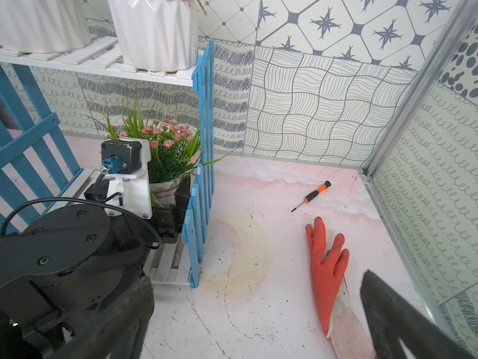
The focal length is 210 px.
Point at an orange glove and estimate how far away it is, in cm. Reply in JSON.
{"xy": [327, 271], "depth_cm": 36.5}
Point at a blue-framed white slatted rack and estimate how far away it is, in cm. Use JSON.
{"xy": [97, 57], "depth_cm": 25.6}
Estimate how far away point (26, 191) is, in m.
0.43
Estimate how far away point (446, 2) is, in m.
0.42
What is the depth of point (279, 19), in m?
0.43
